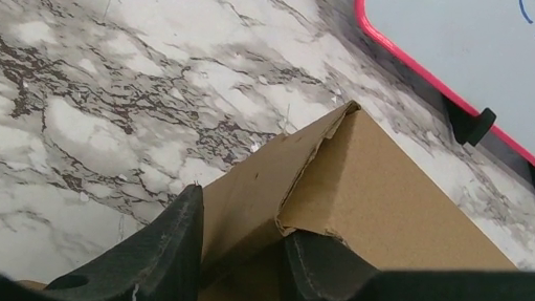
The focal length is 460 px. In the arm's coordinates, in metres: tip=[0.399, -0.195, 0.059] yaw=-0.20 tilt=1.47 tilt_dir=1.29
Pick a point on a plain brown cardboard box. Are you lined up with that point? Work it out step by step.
Plain brown cardboard box: pixel (332, 181)
Where the gripper would land if it went straight down: (238, 194)
Error right in the picture ~ 0.001 m
Error up in the picture ~ -0.011 m (measured parallel to the ground, though from here the point appears above the landing spot)
Picture right, in the arm's axes = (cos(yaw), sin(yaw)) = (cos(-0.20), sin(-0.20)) = (0.980, -0.199)
Picture up, in the arm's axes = (-sin(yaw), cos(yaw)) = (0.199, 0.980)
Move = error right * picture right + error up * picture up = 0.001 * (0.980, -0.199) + (-0.011) * (0.199, 0.980) = (-0.001, -0.011) m
Target = tip + move = (0.399, -0.195) + (-0.001, -0.011) = (0.398, -0.206) m
Length of the move = sqrt((-0.001)**2 + (-0.011)**2) = 0.011 m
Lined up (within 0.02 m)? 0.011 < 0.02, so yes
